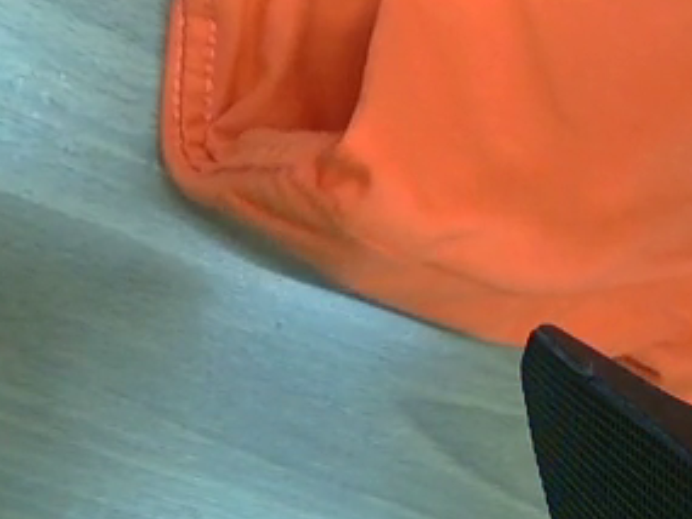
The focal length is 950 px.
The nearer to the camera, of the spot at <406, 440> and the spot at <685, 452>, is the spot at <685, 452>.
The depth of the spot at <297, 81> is two hundred twenty-seven millimetres.
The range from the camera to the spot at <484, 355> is two hundred fifty-seven millimetres.
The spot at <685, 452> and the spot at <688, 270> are one hundred ninety-two millimetres apart.
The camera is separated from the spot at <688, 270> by two hundred seventy-five millimetres.
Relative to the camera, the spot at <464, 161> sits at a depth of two hundred forty-three millimetres.
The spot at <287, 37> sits two hundred twenty-five millimetres from the camera.
